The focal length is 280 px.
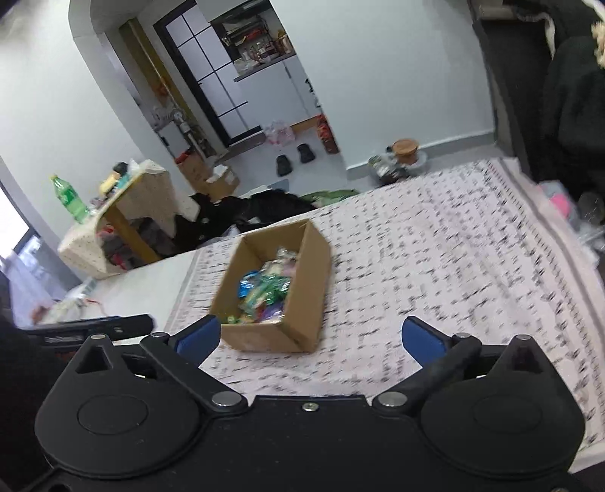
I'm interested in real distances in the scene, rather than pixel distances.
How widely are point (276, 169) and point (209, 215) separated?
653 millimetres

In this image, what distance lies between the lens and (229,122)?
10.060 ft

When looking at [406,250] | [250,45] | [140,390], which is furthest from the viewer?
[250,45]

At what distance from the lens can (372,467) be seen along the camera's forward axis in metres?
0.037

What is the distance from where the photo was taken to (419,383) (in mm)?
62

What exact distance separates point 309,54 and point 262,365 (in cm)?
133.2

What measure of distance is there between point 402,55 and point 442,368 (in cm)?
146.6

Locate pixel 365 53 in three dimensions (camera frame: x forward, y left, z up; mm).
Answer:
(1103, -264, 943)

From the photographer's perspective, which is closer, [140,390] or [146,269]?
[140,390]

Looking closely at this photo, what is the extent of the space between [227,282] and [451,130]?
1.437m

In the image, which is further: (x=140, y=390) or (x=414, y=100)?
(x=414, y=100)

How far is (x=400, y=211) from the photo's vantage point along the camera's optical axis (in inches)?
20.93

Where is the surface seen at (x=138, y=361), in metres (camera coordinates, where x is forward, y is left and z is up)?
(0.073, 0.055, -0.036)

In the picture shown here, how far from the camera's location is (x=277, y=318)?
40.1cm

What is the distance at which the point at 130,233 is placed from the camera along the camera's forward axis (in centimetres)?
107.8

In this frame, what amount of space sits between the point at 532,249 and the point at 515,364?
1.229ft

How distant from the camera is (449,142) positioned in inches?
53.42

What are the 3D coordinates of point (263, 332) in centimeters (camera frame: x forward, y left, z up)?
(37.1, 6.3, -11.2)

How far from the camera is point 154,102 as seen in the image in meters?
2.570

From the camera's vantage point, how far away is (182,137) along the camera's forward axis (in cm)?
275.5

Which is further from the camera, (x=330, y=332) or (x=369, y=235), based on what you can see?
(x=369, y=235)

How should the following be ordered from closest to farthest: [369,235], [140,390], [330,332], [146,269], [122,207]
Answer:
[140,390], [330,332], [369,235], [146,269], [122,207]

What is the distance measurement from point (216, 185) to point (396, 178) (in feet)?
4.341
